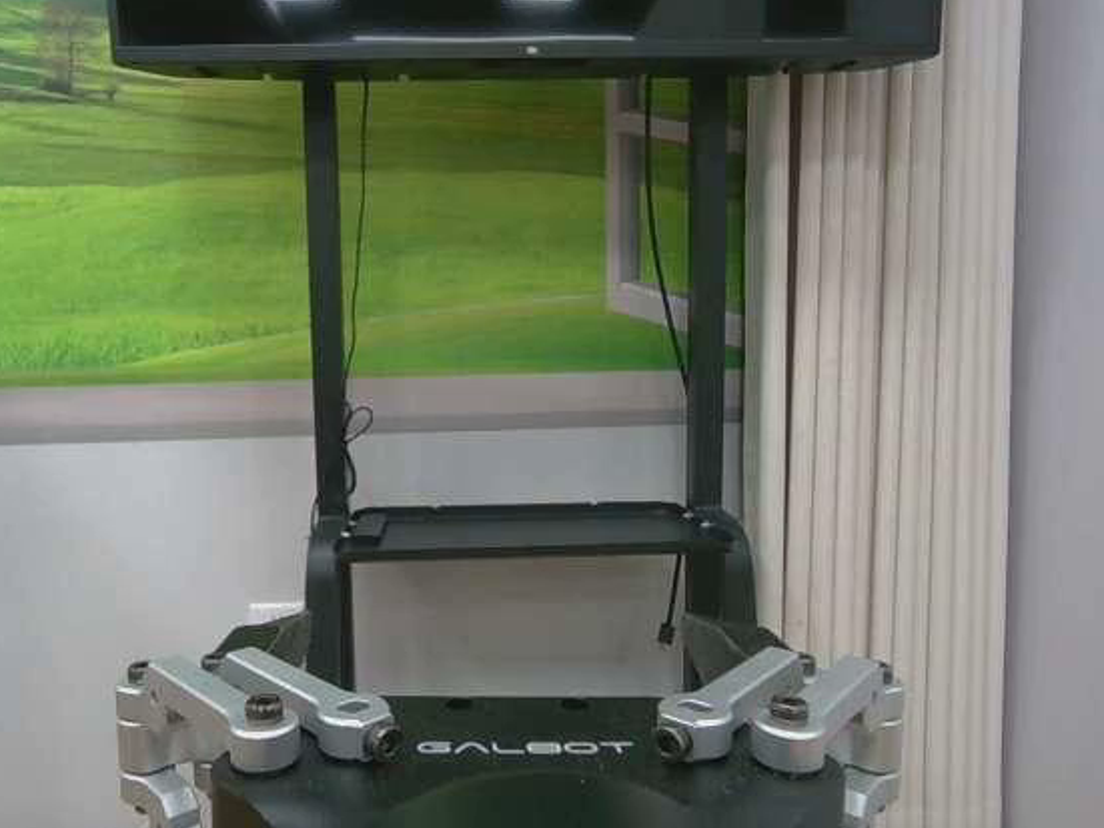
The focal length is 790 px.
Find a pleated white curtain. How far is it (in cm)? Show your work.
Position in the image: (870, 405)
Edges: (754, 413), (1008, 419)
Span in pixels = sqrt((1008 - 754)^2 + (419 - 413)^2) = 254 px
Real span: about 36.0 cm
Depth = focal length * real span / span in pixels = 790 * 36.0 / 254 = 112.0 cm
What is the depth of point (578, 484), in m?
1.215
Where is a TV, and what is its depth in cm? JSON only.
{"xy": [519, 11], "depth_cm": 88.6}
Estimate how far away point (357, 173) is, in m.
1.138
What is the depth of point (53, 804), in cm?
121.9
